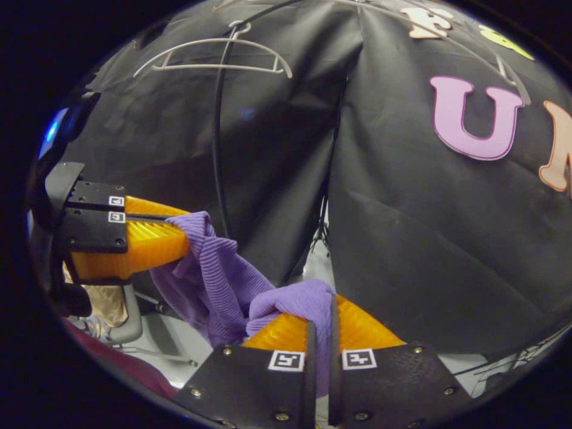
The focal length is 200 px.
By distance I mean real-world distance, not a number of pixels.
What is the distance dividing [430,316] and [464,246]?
0.901 feet

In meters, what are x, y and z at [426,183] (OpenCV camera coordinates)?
(0.371, -0.100, 0.416)

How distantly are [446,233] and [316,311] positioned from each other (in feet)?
1.452

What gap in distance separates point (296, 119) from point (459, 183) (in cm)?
56.3

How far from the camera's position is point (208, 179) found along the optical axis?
19.17 inches

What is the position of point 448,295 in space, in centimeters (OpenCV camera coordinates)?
(42.2, 25.1, 33.8)

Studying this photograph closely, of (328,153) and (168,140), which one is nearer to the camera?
(168,140)

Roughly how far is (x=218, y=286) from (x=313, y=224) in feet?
1.889

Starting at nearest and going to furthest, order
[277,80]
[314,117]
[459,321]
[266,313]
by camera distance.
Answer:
[266,313]
[459,321]
[277,80]
[314,117]

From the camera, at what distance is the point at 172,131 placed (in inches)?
15.68

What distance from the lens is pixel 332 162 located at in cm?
70.4

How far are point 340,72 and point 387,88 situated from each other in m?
0.243

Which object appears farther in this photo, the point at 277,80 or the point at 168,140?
the point at 277,80

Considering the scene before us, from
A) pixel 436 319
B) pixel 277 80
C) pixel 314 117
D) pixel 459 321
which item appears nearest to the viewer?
pixel 459 321

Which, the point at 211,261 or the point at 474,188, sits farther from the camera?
the point at 474,188

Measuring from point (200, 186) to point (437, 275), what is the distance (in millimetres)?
686

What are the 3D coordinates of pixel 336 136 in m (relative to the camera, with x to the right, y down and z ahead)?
(0.192, -0.365, 0.713)

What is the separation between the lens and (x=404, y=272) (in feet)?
1.472

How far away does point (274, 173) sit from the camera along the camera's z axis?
2.072ft

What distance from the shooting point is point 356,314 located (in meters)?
0.099

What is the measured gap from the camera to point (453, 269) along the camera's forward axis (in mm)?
333

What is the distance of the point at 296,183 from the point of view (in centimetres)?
67.0

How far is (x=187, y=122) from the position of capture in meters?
0.409
